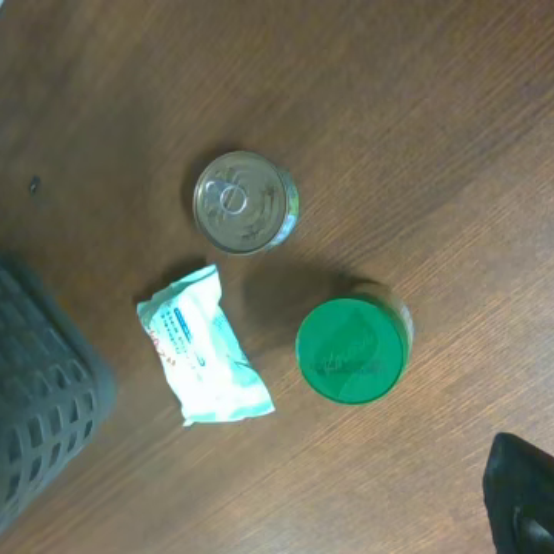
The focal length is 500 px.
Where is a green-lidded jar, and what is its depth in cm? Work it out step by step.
Position in the image: (354, 340)
Edge pixels: (334, 299), (381, 394)
Span in pixels = sqrt((381 - 334)^2 + (394 - 299)^2) = 106 px
Actual span: about 6.2 cm
Depth = focal length * actual span / span in pixels = 500 * 6.2 / 106 = 29.2 cm
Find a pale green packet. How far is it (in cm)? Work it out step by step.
Position in the image: (214, 382)
Edge pixels: (173, 284), (231, 420)
Span in pixels = sqrt((231 - 173)^2 + (420 - 284)^2) = 148 px
Actual span: about 11.5 cm
Depth = focal length * actual span / span in pixels = 500 * 11.5 / 148 = 38.9 cm
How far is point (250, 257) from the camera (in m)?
0.404
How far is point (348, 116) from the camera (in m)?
0.364
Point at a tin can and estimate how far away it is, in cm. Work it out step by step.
Position in the image: (245, 199)
Edge pixels: (199, 177), (290, 232)
Span in pixels = sqrt((290 - 199)^2 + (232 - 177)^2) = 106 px
Actual span: about 8.0 cm
Depth = focal length * actual span / span in pixels = 500 * 8.0 / 106 = 37.7 cm
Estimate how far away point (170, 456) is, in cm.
45.3
